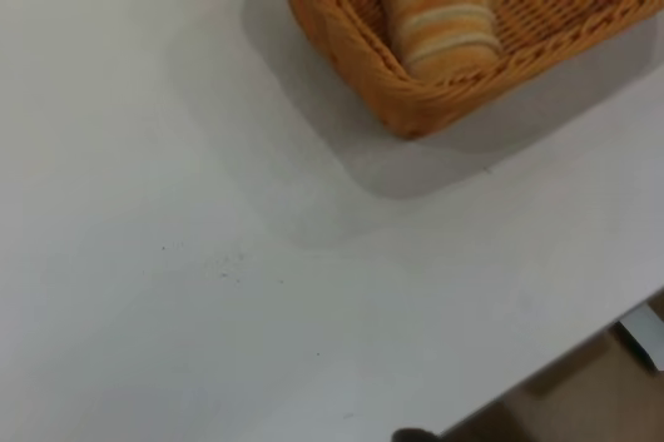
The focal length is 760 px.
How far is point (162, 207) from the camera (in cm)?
48.3
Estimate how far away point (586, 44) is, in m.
0.42
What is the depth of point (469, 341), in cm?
44.3
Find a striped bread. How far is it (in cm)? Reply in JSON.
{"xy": [442, 38], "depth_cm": 45.8}
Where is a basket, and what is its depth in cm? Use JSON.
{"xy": [392, 88], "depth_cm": 40.7}
